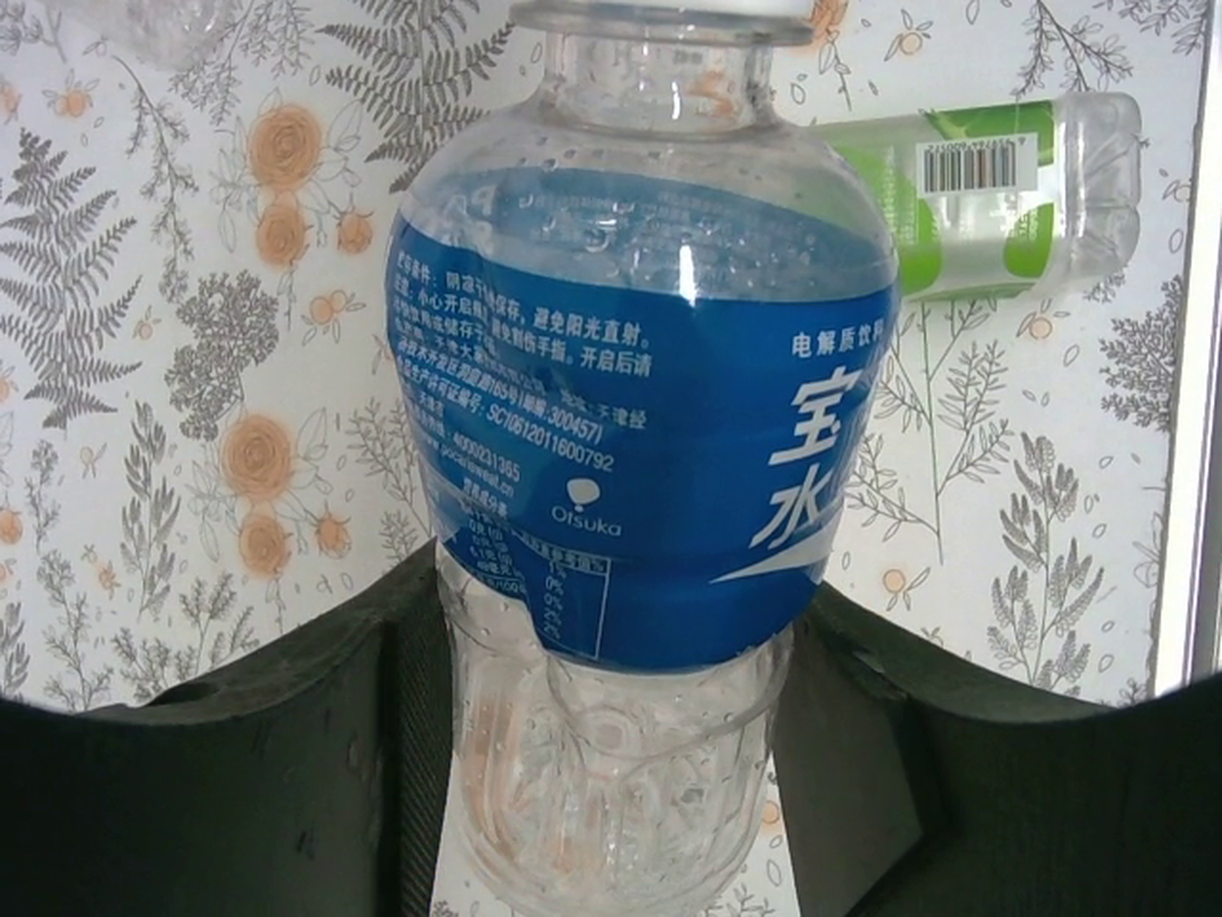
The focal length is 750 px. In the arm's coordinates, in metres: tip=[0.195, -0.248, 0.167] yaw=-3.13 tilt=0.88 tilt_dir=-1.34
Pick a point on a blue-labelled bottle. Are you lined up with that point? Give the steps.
Blue-labelled bottle: at (642, 291)
Going straight down, the gripper lands at: (610, 554)
Gap right in the picture ≈ 0.025 m
Gap up in the picture ≈ 0.035 m
Picture right, in the arm's axes = (cos(yaw), sin(yaw)) = (cos(-3.13), sin(-3.13)) = (-1.000, -0.012)
Picture up, in the arm's axes = (-sin(yaw), cos(yaw)) = (0.012, -1.000)
Move = gap right * picture right + gap up * picture up = 0.025 * (-1.000, -0.012) + 0.035 * (0.012, -1.000) = (-0.025, -0.035) m
New position = tip + move = (0.195, -0.248) + (-0.025, -0.035) = (0.170, -0.283) m
Length of the move = sqrt((-0.025)^2 + (-0.035)^2) = 0.043 m
Lined up (within 0.02 m)? 0.043 >= 0.02, so no
